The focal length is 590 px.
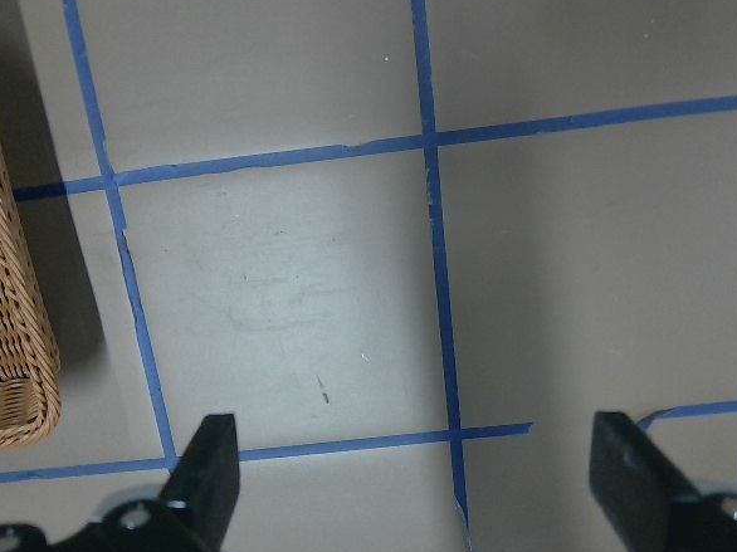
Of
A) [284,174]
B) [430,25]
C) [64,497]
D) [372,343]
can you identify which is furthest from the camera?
[64,497]

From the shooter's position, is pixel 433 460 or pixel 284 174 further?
pixel 433 460

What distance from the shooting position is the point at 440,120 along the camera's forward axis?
0.424 m

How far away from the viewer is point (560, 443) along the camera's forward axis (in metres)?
0.487

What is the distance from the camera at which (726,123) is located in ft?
1.376

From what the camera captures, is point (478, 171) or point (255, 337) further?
point (255, 337)

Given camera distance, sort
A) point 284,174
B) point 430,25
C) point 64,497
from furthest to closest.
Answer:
point 64,497
point 284,174
point 430,25

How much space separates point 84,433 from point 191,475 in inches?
17.43

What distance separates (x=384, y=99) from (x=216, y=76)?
12.0 centimetres

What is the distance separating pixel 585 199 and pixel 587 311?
0.287ft

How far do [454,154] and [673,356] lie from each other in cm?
23.8

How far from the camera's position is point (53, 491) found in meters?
0.509

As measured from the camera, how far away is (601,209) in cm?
43.7

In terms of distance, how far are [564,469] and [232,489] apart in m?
0.421

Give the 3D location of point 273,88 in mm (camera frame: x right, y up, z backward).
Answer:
(-68, 134, -422)

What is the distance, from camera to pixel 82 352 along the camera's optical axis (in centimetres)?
47.6

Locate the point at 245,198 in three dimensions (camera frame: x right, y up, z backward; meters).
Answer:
(-0.092, 0.058, -0.442)

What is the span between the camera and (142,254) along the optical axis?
0.455m

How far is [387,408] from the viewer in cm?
48.2

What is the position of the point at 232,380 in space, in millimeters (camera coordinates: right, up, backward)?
(-111, -85, -479)

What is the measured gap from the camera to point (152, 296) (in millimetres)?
463

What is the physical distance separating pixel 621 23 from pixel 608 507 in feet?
1.226

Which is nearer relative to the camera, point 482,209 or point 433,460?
point 482,209
